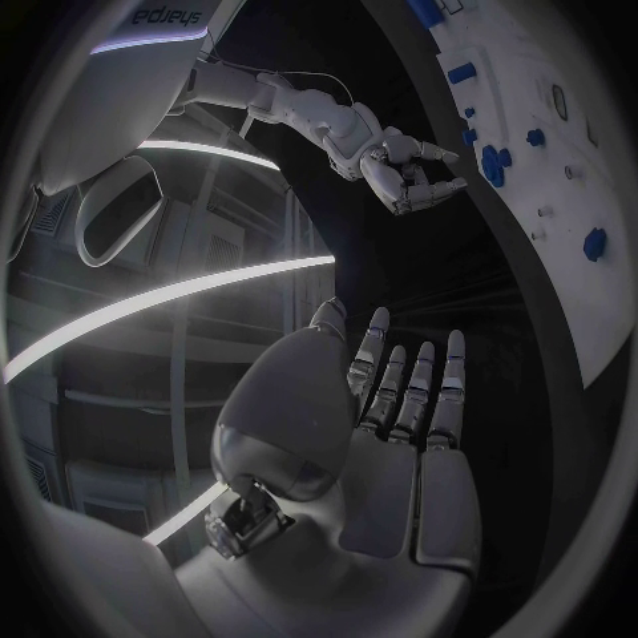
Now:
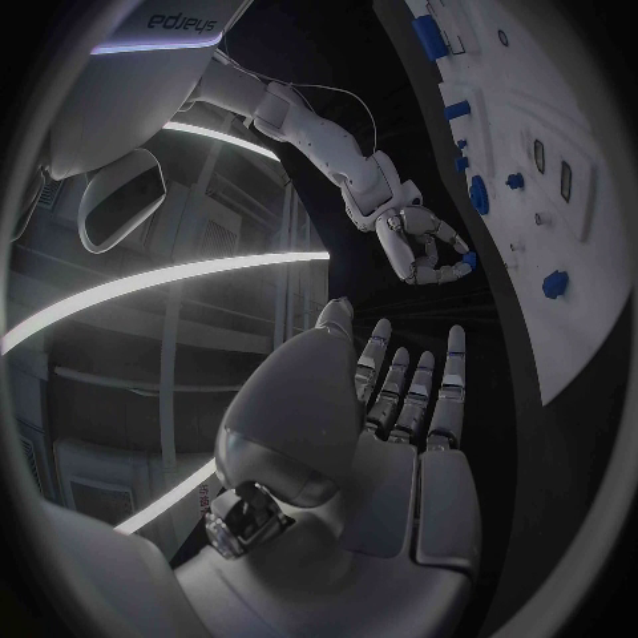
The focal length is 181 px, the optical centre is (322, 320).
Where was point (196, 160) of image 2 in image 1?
[195, 176]
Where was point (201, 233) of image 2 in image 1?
[204, 248]
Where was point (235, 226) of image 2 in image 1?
[239, 239]
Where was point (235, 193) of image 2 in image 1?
[237, 206]
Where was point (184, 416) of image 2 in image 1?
[196, 432]
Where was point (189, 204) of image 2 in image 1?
[191, 220]
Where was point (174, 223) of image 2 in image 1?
[178, 241]
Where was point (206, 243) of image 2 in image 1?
[210, 258]
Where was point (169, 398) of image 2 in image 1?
[180, 414]
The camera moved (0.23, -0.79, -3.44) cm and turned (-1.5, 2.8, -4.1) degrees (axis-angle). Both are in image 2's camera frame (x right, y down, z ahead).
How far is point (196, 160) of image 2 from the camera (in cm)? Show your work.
In image 1: (195, 176)
Lens distortion: too large to triangulate
Depth by eye ≈ 199.2 cm
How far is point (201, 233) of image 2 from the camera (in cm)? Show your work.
In image 1: (204, 248)
Lens distortion: too large to triangulate
Depth by eye ≈ 199.1 cm
